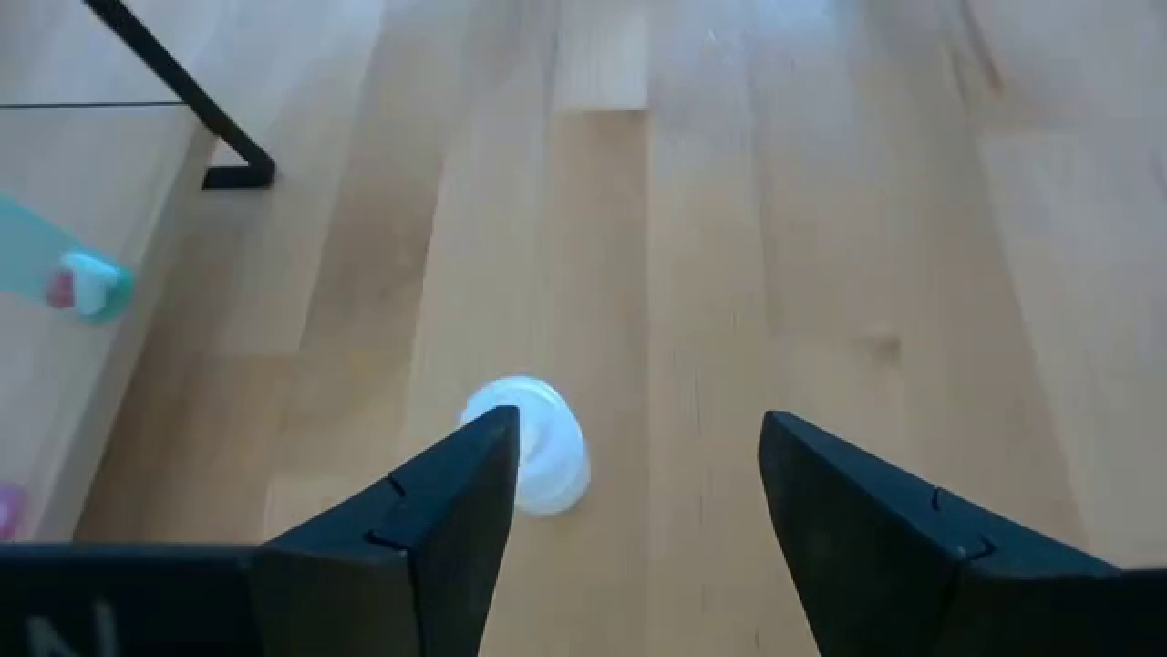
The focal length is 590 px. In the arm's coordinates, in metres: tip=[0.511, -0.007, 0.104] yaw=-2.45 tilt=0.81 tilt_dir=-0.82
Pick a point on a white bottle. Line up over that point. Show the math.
White bottle: at (553, 448)
Where the gripper would land: (640, 524)
Gap right in the image ≈ -0.023 m
Gap up in the image ≈ 0.014 m
Image right, in the arm's axes = (cos(yaw), sin(yaw)) = (cos(-2.45), sin(-2.45)) = (-0.770, -0.638)
Image up, in the arm's axes = (-sin(yaw), cos(yaw)) = (0.638, -0.770)
Move = gap right · image right + gap up · image up = -0.023 · (-0.770, -0.638) + 0.014 · (0.638, -0.770) = (0.027, 0.004) m
Goal = tip + move = (0.511, -0.007) + (0.027, 0.004) = (0.538, -0.003) m
Distance to move = √(0.027² + 0.004²) = 0.027 m
Lined up before moving (within 0.02 m)? 0.027 ≥ 0.02, so no
